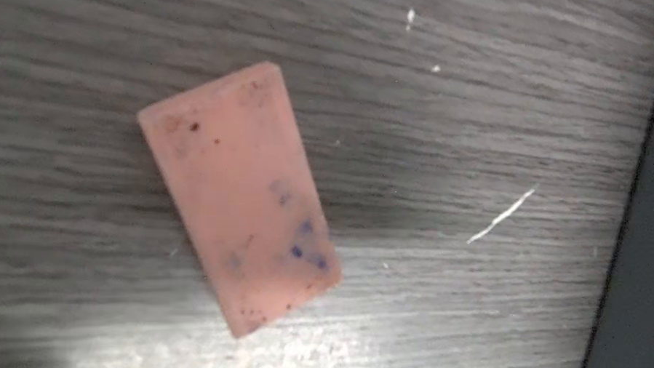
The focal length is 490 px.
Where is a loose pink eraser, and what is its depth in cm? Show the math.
Pixel: (238, 197)
Opposite edges: (203, 84), (299, 307)
Size in the image = sqrt((299 - 203)^2 + (307 - 84)^2) = 243 px
Actual size ≈ 4.5 cm
Distance from the camera = focal length * actual size / size in the image = 490 * 4.5 / 243 = 9.1 cm
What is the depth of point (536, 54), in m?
0.121
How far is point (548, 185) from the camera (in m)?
0.134
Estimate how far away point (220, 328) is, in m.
0.104
